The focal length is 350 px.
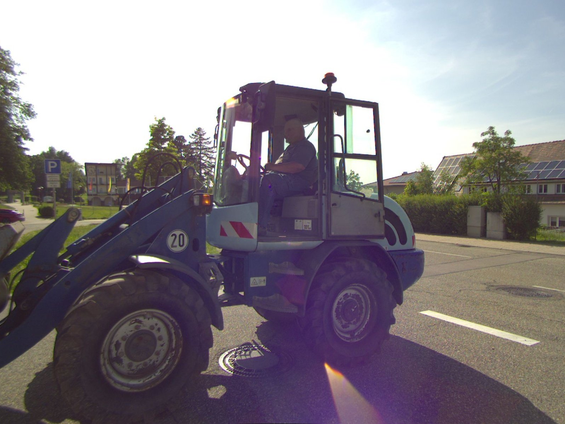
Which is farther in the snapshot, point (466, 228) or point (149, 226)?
point (466, 228)

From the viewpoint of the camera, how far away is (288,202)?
378 centimetres

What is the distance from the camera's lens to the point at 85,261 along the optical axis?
314cm

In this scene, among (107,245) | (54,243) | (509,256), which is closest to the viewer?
(54,243)

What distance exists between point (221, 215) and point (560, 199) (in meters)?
40.2

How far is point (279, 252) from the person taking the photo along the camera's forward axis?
352cm

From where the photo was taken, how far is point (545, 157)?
37830mm

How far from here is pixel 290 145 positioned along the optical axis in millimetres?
4655

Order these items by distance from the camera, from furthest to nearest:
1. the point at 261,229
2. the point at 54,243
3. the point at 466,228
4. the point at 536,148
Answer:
the point at 536,148 → the point at 466,228 → the point at 261,229 → the point at 54,243

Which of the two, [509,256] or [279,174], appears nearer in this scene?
[279,174]

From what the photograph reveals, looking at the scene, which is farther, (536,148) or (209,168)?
(536,148)

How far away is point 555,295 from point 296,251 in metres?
5.45

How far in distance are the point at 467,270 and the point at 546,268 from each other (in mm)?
2216

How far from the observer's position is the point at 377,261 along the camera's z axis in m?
3.52

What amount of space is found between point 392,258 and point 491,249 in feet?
36.2

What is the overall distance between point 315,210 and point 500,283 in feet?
18.5

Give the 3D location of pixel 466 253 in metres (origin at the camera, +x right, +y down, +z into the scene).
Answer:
(6.21, 1.33, 11.78)

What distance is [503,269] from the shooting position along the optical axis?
29.0ft

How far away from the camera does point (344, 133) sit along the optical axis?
3.49 meters

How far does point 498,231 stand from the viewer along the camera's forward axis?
16382 mm

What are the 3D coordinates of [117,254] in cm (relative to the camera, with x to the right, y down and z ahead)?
(-132, 33, 277)

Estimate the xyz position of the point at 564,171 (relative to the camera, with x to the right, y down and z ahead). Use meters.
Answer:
(27.32, -3.79, 33.93)

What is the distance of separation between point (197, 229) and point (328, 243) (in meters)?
1.29
